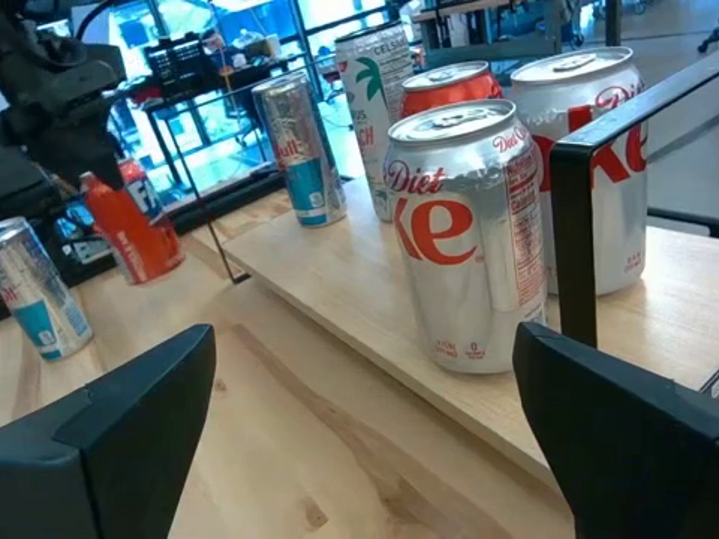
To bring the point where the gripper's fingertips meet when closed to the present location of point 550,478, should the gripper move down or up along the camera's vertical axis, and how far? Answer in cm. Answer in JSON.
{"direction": "down", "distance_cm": 6.8}

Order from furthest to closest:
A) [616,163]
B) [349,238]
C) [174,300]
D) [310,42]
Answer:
1. [310,42]
2. [174,300]
3. [349,238]
4. [616,163]

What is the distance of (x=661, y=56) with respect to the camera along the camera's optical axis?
3.257 meters

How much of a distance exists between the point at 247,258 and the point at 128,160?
0.482ft

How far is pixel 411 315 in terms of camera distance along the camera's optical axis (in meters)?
0.321

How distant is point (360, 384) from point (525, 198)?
18.3 cm

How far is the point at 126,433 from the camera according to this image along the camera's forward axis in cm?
6.6

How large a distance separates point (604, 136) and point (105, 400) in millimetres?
146

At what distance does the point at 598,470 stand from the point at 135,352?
0.439 m

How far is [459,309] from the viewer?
23.3 cm

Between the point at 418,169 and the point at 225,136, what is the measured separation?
3.056 metres

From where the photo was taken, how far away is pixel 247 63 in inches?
112.67

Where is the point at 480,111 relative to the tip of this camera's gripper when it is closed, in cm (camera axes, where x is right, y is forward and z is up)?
(4.7, 10.0, 8.4)

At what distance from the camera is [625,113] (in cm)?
15.7

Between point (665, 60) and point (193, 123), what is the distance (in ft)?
9.798

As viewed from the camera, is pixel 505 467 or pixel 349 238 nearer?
pixel 505 467

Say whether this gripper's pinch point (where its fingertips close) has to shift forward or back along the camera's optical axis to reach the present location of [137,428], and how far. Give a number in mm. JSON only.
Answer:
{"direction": "back", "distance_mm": 41}

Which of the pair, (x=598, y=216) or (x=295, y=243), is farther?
(x=295, y=243)

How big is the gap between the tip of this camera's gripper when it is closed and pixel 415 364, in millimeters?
175

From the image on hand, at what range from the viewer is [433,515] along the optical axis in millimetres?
245

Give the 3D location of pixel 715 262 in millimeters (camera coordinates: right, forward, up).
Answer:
(203, 292, 4)

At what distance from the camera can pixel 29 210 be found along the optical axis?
563 millimetres

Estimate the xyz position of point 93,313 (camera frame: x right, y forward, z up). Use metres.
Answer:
(-0.303, 0.542, -0.050)

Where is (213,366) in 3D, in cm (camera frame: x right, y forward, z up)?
(-3.1, 10.4, -2.1)

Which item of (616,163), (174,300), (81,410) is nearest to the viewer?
(81,410)

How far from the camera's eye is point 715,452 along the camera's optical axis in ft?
0.219

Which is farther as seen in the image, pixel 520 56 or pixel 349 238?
pixel 520 56
